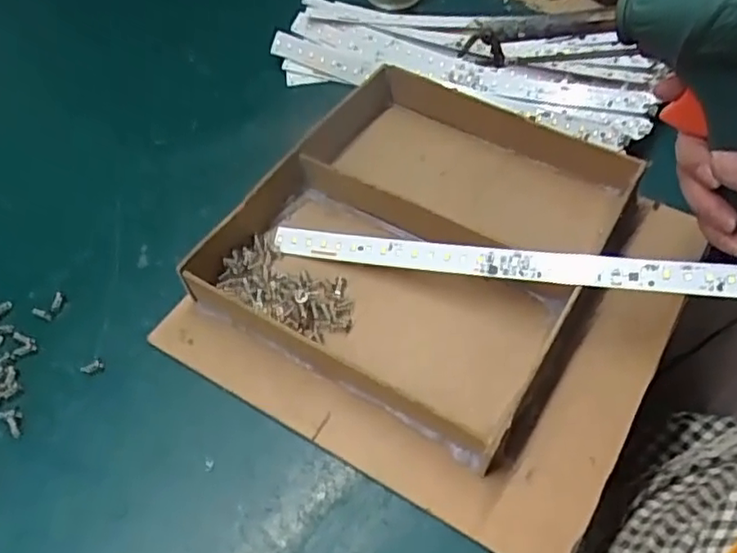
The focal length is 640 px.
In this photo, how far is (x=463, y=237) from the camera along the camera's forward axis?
0.379 meters

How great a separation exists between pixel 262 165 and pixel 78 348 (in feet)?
0.587

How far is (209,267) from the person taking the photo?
1.259 ft

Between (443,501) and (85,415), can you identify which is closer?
(443,501)

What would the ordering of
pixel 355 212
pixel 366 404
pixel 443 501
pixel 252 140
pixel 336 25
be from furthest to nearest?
pixel 336 25
pixel 252 140
pixel 355 212
pixel 366 404
pixel 443 501

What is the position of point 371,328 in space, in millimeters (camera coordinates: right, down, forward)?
(2, 31, 379)

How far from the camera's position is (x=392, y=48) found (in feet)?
1.711

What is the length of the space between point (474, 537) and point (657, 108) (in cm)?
32.0

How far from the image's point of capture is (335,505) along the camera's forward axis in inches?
12.62

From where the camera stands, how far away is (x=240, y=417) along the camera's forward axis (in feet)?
1.148

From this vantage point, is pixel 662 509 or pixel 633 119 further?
pixel 633 119

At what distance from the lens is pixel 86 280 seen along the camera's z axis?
16.08 inches

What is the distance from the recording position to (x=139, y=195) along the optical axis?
1.472ft

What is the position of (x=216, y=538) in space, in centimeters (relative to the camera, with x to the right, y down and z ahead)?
(-7.4, 12.7, 31.3)

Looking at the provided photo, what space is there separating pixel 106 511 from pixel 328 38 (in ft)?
1.281

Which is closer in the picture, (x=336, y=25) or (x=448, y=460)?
(x=448, y=460)

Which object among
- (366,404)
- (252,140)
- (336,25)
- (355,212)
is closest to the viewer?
(366,404)

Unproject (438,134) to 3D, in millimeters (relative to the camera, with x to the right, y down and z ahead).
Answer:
(52, -105, 468)

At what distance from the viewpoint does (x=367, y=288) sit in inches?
15.37

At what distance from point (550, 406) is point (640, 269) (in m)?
0.088

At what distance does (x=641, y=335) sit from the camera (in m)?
0.359

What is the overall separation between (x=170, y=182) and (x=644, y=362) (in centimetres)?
32.8
